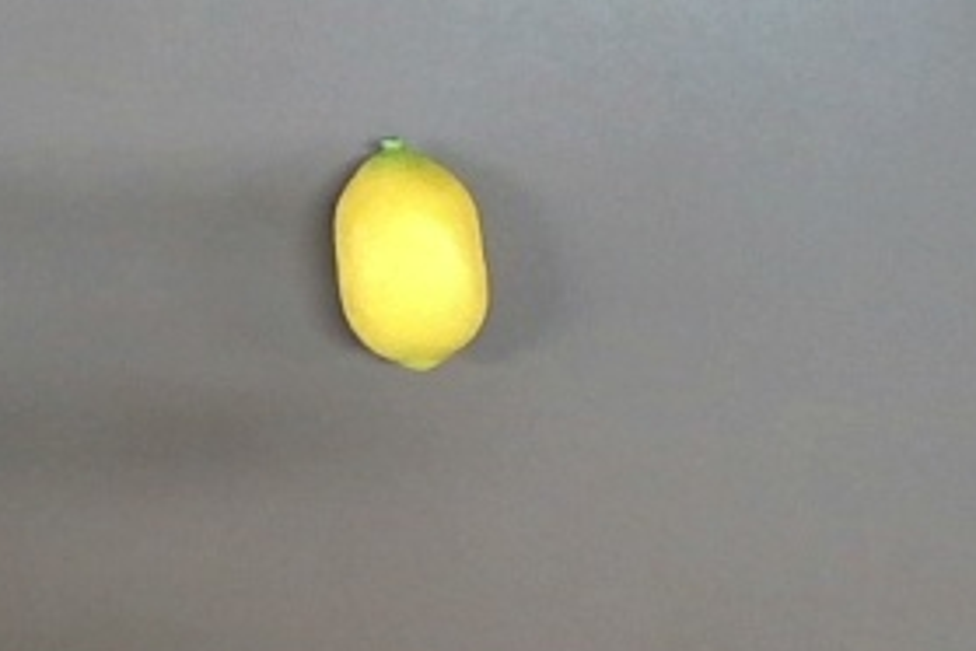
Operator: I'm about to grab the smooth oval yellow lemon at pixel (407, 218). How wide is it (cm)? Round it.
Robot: Approx. 6 cm.
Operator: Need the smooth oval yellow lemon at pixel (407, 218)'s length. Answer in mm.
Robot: Approx. 92 mm.
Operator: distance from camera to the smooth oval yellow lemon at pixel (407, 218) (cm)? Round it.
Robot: Approx. 51 cm.
